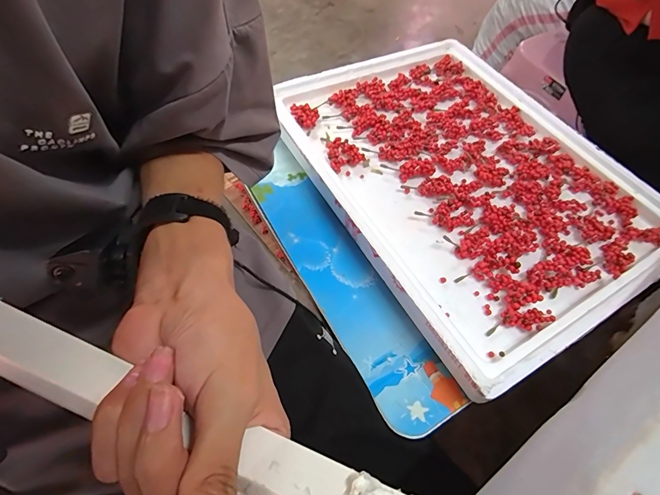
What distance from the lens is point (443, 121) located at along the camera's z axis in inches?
25.82

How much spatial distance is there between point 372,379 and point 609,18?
0.791 m

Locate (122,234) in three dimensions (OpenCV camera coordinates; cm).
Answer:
(-13.2, -0.8, 25.3)

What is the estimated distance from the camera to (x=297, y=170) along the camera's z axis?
627 millimetres

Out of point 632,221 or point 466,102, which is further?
point 466,102

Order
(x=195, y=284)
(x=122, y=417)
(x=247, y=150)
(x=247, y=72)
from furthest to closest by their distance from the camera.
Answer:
(x=247, y=150)
(x=247, y=72)
(x=195, y=284)
(x=122, y=417)

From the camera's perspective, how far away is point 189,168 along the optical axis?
1.051 feet

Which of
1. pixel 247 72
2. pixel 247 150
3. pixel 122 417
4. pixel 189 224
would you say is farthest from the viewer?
pixel 247 150

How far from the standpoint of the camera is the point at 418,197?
0.564 m

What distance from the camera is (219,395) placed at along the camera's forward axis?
0.489 ft

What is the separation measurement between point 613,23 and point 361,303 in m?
0.719

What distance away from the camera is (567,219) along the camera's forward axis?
54.0cm

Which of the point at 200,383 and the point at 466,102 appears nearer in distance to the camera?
the point at 200,383

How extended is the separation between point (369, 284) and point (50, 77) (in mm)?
389

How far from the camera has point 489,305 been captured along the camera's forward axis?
459 mm

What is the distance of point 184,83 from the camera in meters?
0.259

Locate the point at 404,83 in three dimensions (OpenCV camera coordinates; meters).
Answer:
(0.152, -0.327, 0.730)

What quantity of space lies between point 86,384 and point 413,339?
0.370 meters

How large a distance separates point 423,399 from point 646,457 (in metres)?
0.229

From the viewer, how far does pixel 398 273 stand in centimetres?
45.4

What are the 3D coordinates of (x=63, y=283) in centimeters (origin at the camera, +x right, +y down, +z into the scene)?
(-15.5, 2.1, 23.5)

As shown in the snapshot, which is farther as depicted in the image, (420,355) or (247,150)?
(420,355)

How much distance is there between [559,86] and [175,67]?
855 mm
